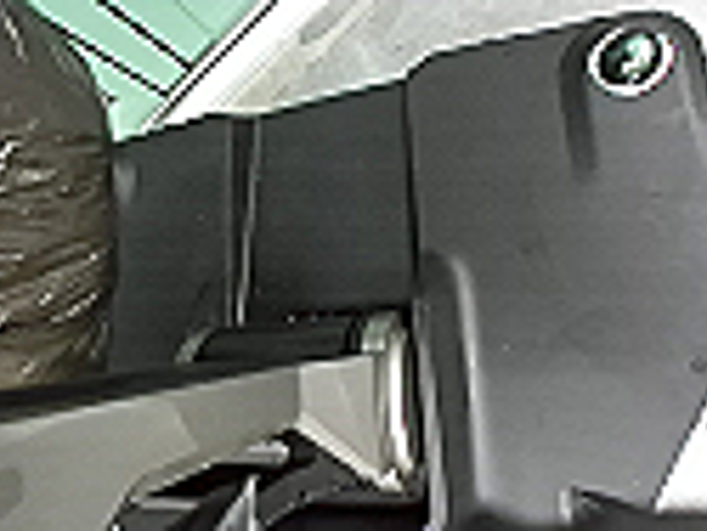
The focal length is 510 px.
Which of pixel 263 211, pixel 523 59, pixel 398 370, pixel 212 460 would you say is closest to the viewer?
pixel 212 460

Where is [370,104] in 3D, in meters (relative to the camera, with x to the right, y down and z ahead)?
(0.017, -0.160, 0.507)

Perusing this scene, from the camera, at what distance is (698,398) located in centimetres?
34.1

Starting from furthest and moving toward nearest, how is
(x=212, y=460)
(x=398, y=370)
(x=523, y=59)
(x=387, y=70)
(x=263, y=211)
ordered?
1. (x=387, y=70)
2. (x=263, y=211)
3. (x=523, y=59)
4. (x=398, y=370)
5. (x=212, y=460)

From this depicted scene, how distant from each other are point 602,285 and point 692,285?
0.055m

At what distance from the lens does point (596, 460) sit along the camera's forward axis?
35.2cm

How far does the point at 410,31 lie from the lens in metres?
0.767

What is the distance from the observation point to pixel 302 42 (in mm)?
860

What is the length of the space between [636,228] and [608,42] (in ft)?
0.464

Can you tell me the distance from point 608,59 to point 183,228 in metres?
0.407

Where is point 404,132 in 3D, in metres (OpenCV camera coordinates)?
(0.046, -0.123, 0.472)

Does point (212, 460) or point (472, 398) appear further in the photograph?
point (472, 398)

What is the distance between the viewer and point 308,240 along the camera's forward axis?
49.7 cm

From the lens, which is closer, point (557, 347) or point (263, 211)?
point (557, 347)

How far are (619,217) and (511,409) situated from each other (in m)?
0.160

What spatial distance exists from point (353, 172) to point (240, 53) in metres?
0.500

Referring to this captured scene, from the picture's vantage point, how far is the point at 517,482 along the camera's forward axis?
1.182 feet

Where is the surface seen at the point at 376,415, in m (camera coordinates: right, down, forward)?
(0.014, 0.092, 0.314)

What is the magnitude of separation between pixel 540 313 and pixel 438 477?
0.139m

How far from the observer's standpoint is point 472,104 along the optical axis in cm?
42.5

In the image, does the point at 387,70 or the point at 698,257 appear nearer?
the point at 698,257

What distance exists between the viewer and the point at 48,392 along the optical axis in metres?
0.164

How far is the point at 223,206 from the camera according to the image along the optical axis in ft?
1.698
